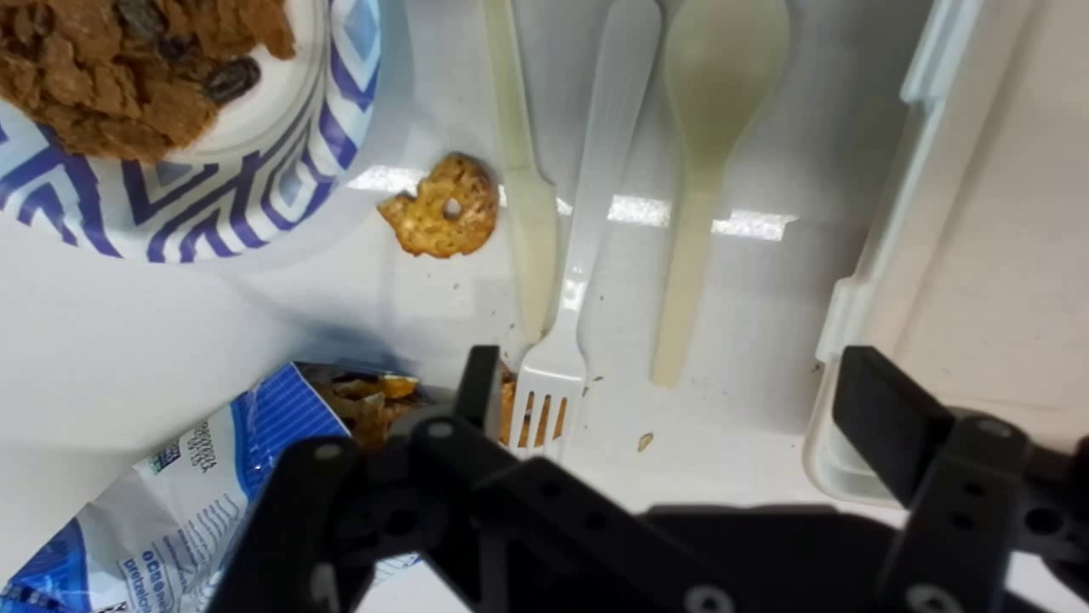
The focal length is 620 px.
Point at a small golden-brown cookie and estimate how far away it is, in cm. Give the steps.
Location: (440, 220)
Edges: (422, 180), (473, 250)
Size in the image = sqrt((473 - 422)^2 + (250 - 180)^2) = 87 px
True size ≈ 3.0 cm
Distance from the camera = focal length * true size / size in the image = 620 * 3.0 / 87 = 21.4 cm
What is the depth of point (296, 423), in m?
0.216
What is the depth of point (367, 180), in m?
0.221
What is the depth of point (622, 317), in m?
0.240
